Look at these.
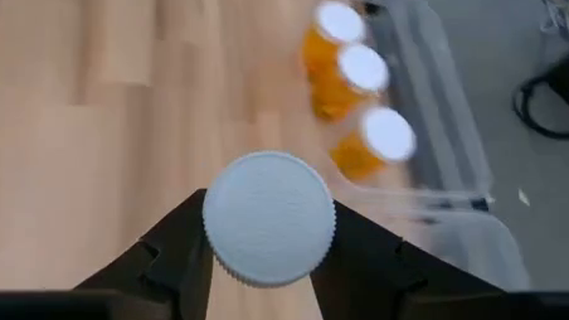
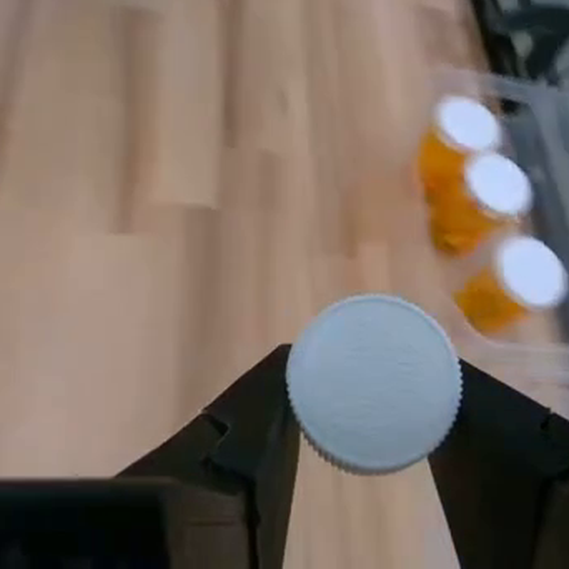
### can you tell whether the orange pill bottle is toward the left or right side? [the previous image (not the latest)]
right

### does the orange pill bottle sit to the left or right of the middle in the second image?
right

